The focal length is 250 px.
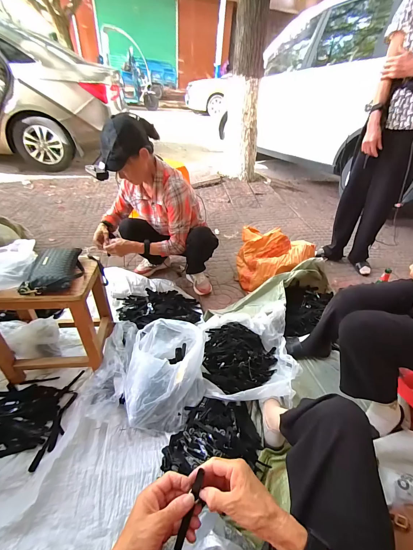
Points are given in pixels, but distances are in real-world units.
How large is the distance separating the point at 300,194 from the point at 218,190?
2.636 ft

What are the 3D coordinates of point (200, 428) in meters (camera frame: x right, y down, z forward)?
(-0.015, 0.451, 0.717)

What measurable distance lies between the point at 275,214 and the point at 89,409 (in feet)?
5.87

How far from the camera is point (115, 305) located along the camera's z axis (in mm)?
1189

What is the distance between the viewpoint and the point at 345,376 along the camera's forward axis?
718 millimetres

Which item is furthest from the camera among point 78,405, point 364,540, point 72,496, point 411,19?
point 411,19

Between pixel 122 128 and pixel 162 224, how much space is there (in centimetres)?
40.2

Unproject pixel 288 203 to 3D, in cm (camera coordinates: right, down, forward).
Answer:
(71.8, -61.0, 221.8)

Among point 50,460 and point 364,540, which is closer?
point 364,540

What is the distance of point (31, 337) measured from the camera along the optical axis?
84.0 cm

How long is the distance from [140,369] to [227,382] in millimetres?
298

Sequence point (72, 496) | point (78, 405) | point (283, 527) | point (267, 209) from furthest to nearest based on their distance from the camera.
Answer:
1. point (267, 209)
2. point (78, 405)
3. point (72, 496)
4. point (283, 527)

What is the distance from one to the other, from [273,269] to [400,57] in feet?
3.15

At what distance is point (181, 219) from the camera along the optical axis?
3.659ft

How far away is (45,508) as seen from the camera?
0.60 m

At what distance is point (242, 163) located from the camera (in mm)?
2396

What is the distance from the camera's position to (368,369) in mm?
669

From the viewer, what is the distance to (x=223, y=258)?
1.60 metres

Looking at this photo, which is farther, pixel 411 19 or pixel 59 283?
pixel 411 19

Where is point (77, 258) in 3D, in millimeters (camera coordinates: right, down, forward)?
(-399, -48, 826)

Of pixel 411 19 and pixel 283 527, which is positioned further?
pixel 411 19

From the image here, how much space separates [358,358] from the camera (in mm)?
668

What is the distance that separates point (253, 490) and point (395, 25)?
1590 millimetres
